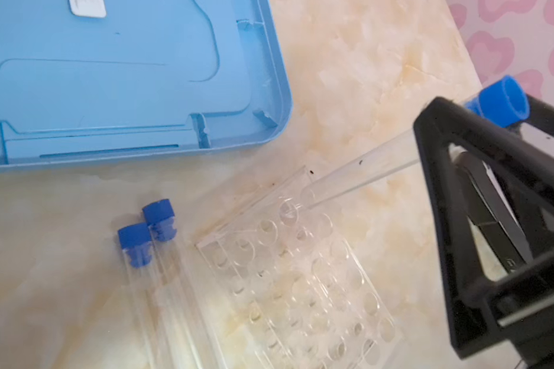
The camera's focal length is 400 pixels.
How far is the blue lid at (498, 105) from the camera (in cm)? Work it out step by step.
Physical span: about 1.6 cm
Edges: (487, 87), (511, 125)
Apparent span = sqrt((511 - 487)^2 + (125 - 87)^2) = 45 px
Depth = focal length * physical span / apparent span = 400 * 1.6 / 45 = 14.2 cm
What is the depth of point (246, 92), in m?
0.278
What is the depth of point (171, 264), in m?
0.226
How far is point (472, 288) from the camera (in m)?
0.130
